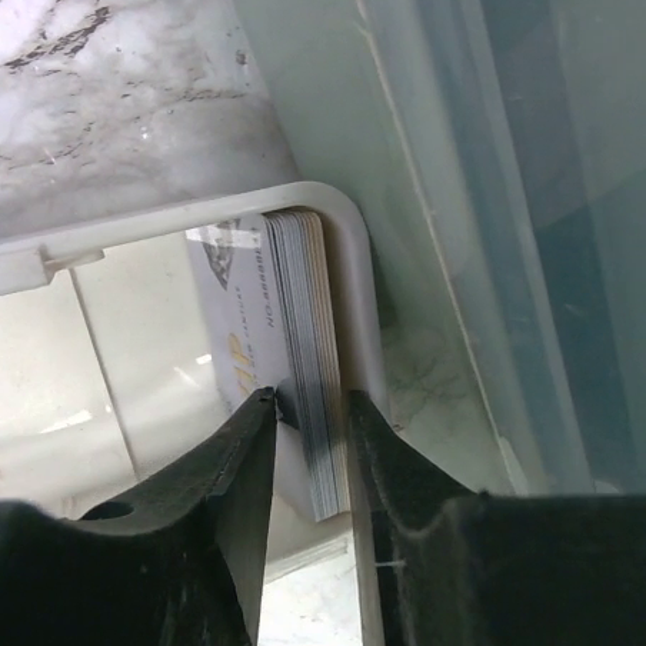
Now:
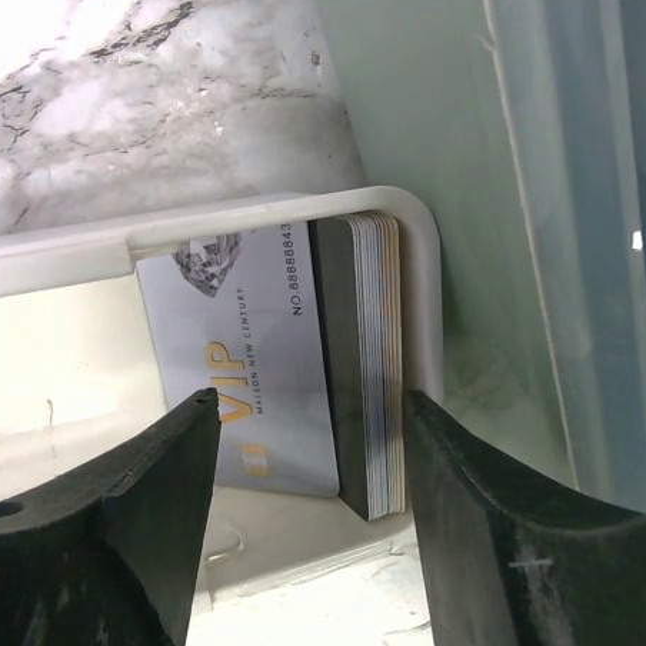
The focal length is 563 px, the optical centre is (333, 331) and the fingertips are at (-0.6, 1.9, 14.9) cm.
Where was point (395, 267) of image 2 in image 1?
[322, 263]
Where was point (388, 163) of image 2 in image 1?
[314, 159]
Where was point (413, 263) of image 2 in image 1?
[342, 258]
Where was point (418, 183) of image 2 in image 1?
[344, 177]
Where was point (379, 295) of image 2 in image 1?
[308, 292]
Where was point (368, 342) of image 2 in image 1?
[301, 341]
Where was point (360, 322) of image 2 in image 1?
[292, 321]
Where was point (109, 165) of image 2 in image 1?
[35, 177]
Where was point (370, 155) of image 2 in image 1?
[299, 151]
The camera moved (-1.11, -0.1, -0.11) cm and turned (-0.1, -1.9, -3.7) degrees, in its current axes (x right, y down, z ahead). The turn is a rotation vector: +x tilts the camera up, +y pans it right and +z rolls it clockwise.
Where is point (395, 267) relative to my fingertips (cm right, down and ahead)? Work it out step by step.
In image 1: (322, 263)
Lens distortion: small
Without the rotation = (322, 263) rotated by (0.1, 1.9, 3.7) degrees = (345, 262)
Parallax in x = 345 - 395 = -50 px
Pixels from centre = 345 - 333 = 12 px
Depth = (focal length * move right - pixels from centre * move ahead) / parallax = (563 * (-1.11) - 12 * (-0.11)) / (-50) = (-624.93 - (-1.32)) / (-50) = -623.61 / (-50) = 12.5 cm
Right of the camera = (x - centre x) * depth / focal length = (395 - 333) * 12.5 / 563 = 1.4 cm
Down from the camera = (y - centre y) * depth / focal length = (267 - 331) * 12.5 / 563 = -1.4 cm
Offset = (right, down, depth) - fingertips = (1.4, -1.4, 12.5) - (-0.6, 1.9, 14.9) = (2.0, -3.3, -2.4) cm
Would closing now pinch that exact spot? no
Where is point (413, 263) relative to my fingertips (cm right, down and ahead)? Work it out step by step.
In image 1: (342, 258)
Lens distortion: small
Without the rotation = (342, 258) rotated by (0.1, 1.9, 3.7) degrees = (365, 258)
Parallax in x = 365 - 413 = -48 px
Pixels from centre = 365 - 333 = 32 px
Depth = (focal length * move right - pixels from centre * move ahead) / parallax = (563 * (-1.11) - 32 * (-0.11)) / (-48) = (-624.93 - (-3.52)) / (-48) = -621.41 / (-48) = 12.9 cm
Right of the camera = (x - centre x) * depth / focal length = (413 - 333) * 12.9 / 563 = 1.8 cm
Down from the camera = (y - centre y) * depth / focal length = (263 - 331) * 12.9 / 563 = -1.6 cm
Offset = (right, down, depth) - fingertips = (1.8, -1.6, 12.9) - (-0.6, 1.9, 14.9) = (2.4, -3.5, -2.0) cm
Would closing now pinch that exact spot? no
